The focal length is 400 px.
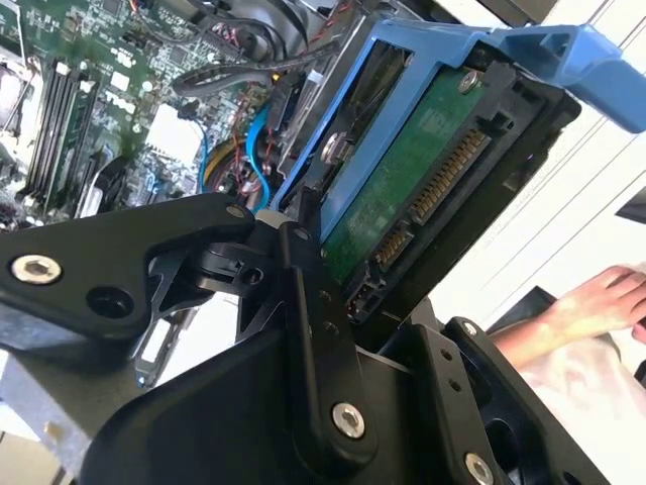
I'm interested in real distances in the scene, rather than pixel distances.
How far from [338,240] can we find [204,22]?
0.289 meters

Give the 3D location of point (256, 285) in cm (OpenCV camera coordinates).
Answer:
(-1.8, 1.2, 10.9)

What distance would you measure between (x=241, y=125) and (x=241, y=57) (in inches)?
2.30

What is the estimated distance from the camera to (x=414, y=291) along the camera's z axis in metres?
0.108

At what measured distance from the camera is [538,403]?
0.326ft

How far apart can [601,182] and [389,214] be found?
41.0 cm

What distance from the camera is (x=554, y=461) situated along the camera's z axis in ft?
0.275

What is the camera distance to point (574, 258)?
0.582 meters

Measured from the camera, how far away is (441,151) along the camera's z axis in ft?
0.321

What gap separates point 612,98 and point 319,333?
7.5 cm

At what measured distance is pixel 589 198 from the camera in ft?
1.384

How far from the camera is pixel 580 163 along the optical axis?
40.1 centimetres

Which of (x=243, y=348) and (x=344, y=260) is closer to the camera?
(x=243, y=348)

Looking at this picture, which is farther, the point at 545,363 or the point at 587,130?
the point at 545,363

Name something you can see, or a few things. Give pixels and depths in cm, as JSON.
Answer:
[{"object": "disk", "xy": [405, 191], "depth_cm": 10.6}, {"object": "blue carrier", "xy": [486, 46], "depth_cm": 9.9}]

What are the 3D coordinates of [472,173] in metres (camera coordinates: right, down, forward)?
(0.035, -0.016, 0.092)

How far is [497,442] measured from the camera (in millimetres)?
99

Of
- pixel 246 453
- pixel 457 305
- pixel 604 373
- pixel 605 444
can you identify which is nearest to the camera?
pixel 246 453
